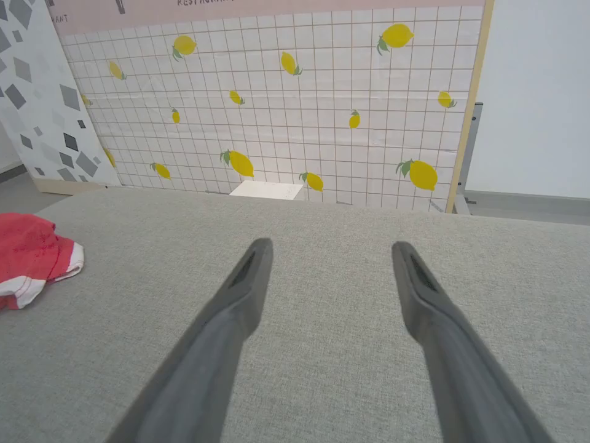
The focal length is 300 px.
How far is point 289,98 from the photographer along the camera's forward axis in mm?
805

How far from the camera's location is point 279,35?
0.73m

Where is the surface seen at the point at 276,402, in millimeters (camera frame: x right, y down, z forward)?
(-12, 119, 200)

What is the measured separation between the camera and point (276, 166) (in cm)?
92.8

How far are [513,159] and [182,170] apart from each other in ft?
3.45

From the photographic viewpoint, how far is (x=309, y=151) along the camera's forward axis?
0.86 meters

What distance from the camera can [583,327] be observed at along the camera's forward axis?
0.23 metres

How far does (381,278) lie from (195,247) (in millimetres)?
209

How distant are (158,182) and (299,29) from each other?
0.72 meters

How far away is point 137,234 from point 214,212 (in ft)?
0.32

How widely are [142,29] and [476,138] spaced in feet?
3.23

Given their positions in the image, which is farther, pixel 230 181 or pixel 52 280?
pixel 230 181

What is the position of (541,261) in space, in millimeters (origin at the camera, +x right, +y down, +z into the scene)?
(257, 42, 293)

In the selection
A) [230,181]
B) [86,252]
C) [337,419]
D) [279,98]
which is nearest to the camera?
[337,419]

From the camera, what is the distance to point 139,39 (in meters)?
0.86

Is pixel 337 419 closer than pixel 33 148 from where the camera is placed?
Yes

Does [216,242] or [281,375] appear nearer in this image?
[281,375]

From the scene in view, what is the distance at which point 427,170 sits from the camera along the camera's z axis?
2.540 ft

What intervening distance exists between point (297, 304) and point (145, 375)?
4.83 inches

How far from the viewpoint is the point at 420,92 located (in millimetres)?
684

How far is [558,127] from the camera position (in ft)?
2.46

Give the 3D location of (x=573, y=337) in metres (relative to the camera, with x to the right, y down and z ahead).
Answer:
(0.222, 0.093, 0.218)

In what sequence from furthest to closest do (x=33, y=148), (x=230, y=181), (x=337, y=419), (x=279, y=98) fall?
(x=33, y=148), (x=230, y=181), (x=279, y=98), (x=337, y=419)
